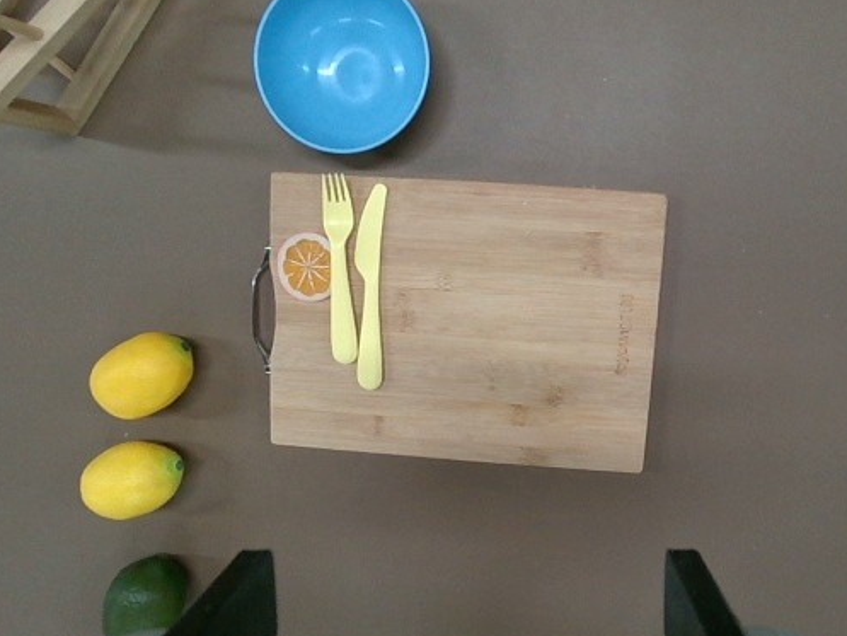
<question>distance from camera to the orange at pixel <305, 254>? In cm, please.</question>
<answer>About 55.3 cm</answer>
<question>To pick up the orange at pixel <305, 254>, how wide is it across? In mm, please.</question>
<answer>About 45 mm</answer>
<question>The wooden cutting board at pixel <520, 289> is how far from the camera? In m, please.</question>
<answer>About 0.548 m</answer>
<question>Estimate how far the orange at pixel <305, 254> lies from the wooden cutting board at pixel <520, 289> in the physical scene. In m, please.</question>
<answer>About 0.182 m</answer>
